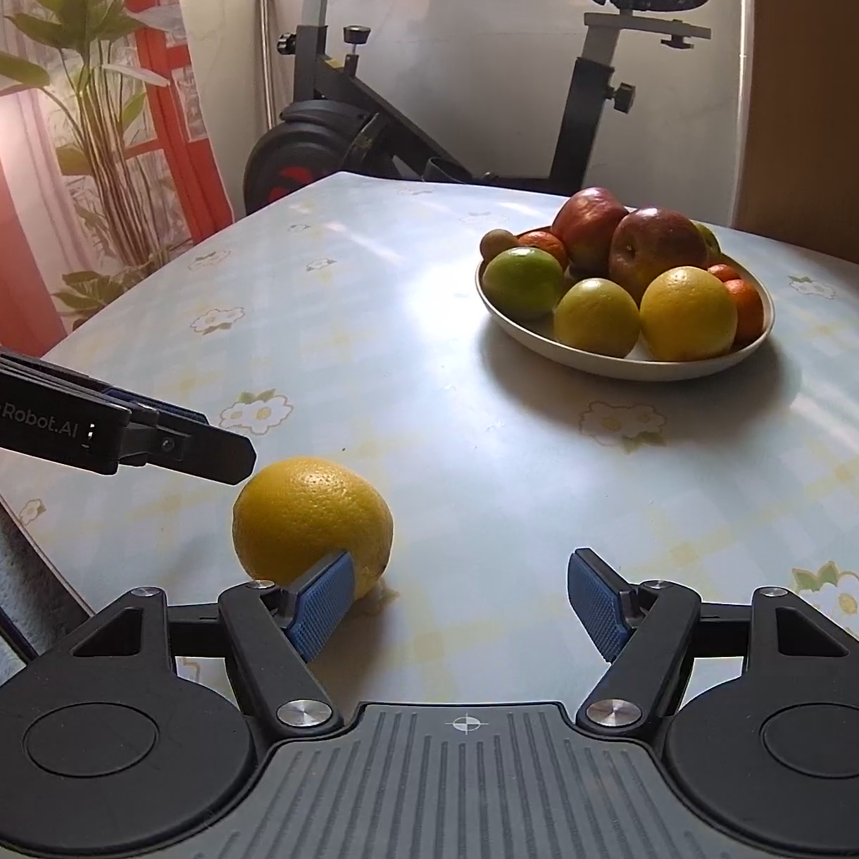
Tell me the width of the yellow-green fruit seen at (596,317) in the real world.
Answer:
Roughly 0.045 m.
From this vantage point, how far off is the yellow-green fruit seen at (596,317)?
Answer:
0.263 m.
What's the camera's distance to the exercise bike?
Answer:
Somewhere near 0.921 m.
